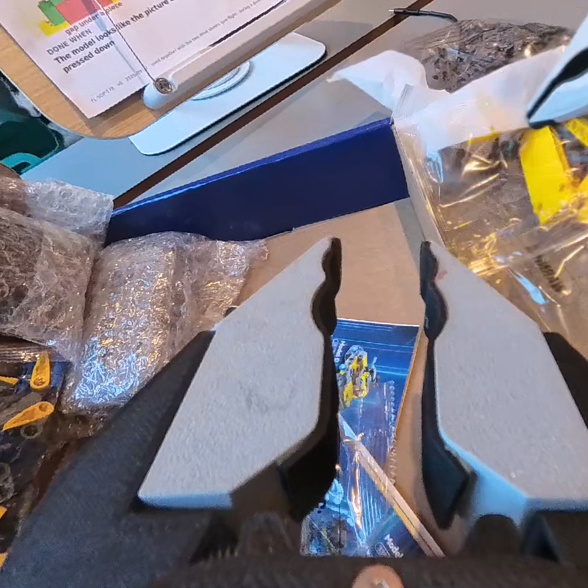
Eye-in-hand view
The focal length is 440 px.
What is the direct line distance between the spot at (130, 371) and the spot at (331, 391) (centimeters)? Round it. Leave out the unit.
19
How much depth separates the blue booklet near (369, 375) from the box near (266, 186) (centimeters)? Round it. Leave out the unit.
7
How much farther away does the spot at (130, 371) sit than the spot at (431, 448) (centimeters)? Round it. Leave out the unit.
18
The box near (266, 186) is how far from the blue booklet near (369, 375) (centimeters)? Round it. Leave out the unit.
14
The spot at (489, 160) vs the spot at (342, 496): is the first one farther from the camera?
Yep
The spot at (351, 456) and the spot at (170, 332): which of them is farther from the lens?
spot at (170, 332)
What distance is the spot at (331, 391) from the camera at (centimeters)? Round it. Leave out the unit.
8
